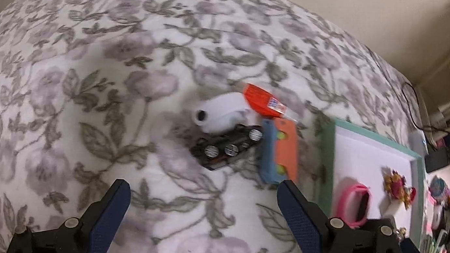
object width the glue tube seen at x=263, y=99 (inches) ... 1.0
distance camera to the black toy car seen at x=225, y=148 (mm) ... 177
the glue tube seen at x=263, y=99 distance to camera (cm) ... 21.5
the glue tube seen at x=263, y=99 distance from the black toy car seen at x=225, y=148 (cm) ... 7.9
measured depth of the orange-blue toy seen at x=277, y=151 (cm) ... 19.3
